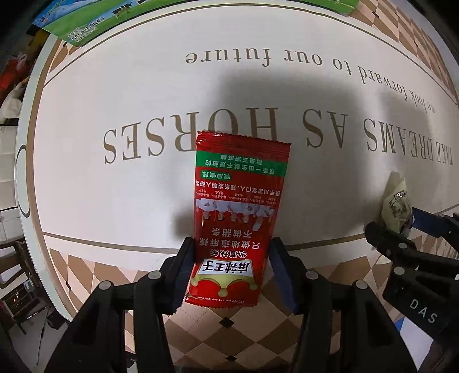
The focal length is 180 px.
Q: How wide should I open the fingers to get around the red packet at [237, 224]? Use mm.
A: Just about 54 mm.
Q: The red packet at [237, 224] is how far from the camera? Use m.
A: That's 0.111 m.
